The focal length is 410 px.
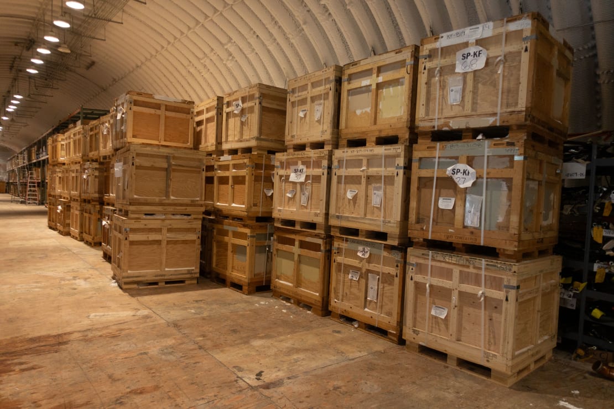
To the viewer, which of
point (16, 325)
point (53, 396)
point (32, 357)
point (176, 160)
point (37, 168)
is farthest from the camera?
point (37, 168)

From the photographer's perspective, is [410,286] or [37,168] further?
[37,168]

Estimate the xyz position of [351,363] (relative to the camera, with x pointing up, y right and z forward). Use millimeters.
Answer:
(-1870, 524, 4793)

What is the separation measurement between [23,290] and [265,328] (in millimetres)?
4764

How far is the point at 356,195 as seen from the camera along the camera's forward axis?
19.7 ft

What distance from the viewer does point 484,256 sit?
4605 millimetres

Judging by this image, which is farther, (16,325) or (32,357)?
(16,325)

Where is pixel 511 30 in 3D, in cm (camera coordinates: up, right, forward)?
(190, 223, 445)

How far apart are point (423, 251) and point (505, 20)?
2764 mm

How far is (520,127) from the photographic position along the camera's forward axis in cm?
443

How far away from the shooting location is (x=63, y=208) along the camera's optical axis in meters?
15.6

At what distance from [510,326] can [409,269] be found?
1.30m

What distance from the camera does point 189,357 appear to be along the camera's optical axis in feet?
15.5

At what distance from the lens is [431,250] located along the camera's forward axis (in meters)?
5.05

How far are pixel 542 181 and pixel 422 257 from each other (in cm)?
162

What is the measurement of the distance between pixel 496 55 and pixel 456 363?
356 centimetres

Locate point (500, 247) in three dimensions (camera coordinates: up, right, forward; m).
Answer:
(-0.46, 2.09, 4.41)

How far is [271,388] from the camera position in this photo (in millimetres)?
4078

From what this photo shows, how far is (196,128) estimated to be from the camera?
10.0 metres

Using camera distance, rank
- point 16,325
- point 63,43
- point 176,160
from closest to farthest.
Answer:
1. point 16,325
2. point 176,160
3. point 63,43

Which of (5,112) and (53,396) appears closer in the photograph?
(53,396)

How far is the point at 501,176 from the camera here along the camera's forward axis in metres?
4.43

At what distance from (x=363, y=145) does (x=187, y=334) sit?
3792 millimetres
